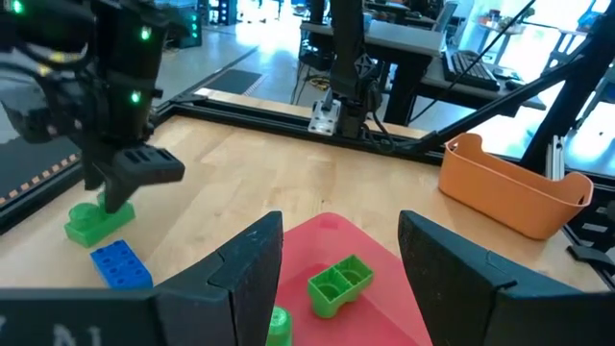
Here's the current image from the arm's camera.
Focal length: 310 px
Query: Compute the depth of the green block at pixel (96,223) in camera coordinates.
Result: Approximately 13.3 inches.
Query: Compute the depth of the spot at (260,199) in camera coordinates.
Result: Approximately 17.8 inches.
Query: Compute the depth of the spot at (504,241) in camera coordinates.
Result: Approximately 17.6 inches.
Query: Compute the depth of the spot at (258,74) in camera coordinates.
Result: Approximately 143.8 inches.
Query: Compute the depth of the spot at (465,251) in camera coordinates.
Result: Approximately 2.9 inches.
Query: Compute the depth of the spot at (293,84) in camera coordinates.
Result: Approximately 139.6 inches.
